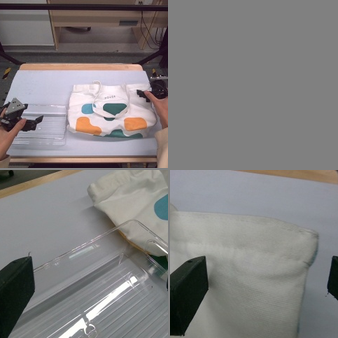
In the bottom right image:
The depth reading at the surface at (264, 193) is 10 inches.
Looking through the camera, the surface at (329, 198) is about 10 inches away.
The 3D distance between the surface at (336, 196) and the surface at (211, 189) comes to 8 inches.
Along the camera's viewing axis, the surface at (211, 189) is 11 inches out.
